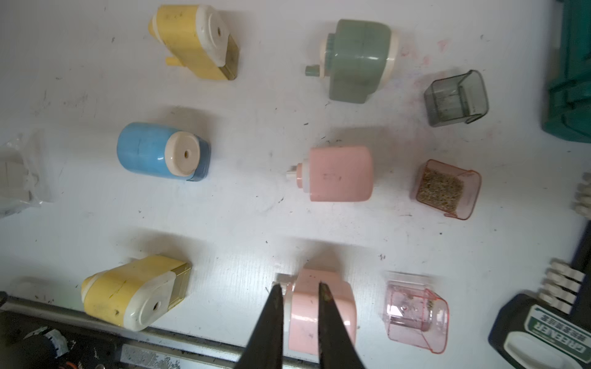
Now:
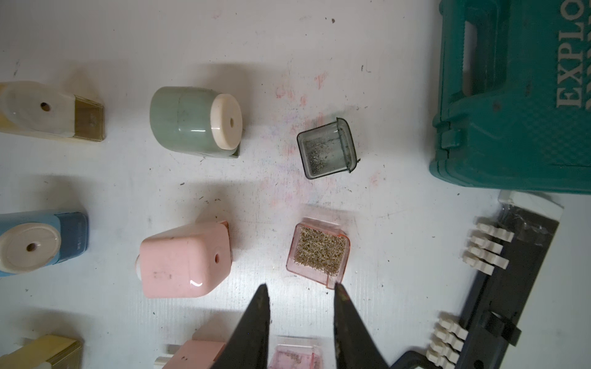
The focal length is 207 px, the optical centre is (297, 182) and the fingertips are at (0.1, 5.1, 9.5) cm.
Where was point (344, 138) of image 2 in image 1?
[463, 95]
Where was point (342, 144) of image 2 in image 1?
[461, 99]
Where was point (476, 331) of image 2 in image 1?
out of view
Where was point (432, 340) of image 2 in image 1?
[543, 284]
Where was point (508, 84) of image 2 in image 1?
out of view
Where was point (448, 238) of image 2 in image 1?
[557, 190]
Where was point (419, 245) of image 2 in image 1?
[530, 196]
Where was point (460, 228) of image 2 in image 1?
[570, 182]
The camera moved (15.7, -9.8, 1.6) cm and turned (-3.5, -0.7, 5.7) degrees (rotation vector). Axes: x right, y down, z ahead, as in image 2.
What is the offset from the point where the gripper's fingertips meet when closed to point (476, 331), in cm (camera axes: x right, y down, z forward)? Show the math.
In image 1: out of view, so can't triangulate
Depth by eye ≈ 21.4 cm
Right of the camera ≈ 18.5 cm
Down from the camera ≈ 14.5 cm
From the fingertips = (right, down, depth) - fingertips = (18.5, 14.5, 21.4) - (0.1, 5.1, 9.5) = (18.4, 9.4, 11.9) cm
Would the fingertips close on that exact spot? no
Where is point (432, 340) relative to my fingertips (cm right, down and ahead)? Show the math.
In image 1: (543, 284)
Lens distortion: small
Corrected for the turn = (543, 284) rotated by (3.5, 0.7, -5.7) degrees = (551, 246)
Parallax in x = 551 - 432 = 119 px
Pixels from centre = 551 - 297 = 254 px
Depth = (focal length * move right - pixels from centre * move ahead) / parallax = (207 * 15.7 - 254 * 1.6) / 119 = (3249.9 - 406.4) / 119 = 2843.5 / 119 = 23.9 cm
Right of the camera ≈ 15.5 cm
Down from the camera ≈ 17.2 cm
From the fingertips = (right, down, depth) - fingertips = (15.5, 17.2, 23.9) - (0.1, 5.1, 9.5) = (15.4, 12.1, 14.4) cm
Would the fingertips close on that exact spot? no
